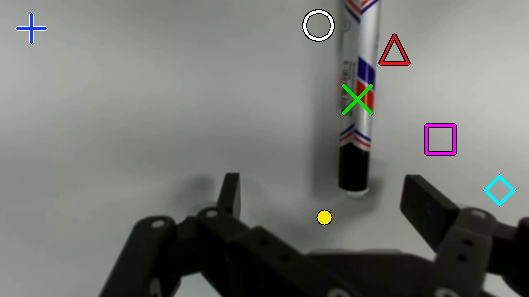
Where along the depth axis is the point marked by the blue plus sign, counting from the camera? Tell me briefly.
Somewhere near 147 millimeters.

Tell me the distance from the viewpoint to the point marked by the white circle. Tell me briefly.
Depth: 142 millimeters.

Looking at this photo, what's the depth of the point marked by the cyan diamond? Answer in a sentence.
It's 170 millimeters away.

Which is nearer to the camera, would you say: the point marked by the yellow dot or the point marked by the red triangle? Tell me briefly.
the point marked by the red triangle

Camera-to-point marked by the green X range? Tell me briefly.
Roughly 140 millimeters.

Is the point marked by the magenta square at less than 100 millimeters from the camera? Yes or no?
No

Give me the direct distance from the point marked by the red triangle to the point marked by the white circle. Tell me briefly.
Around 38 millimeters.

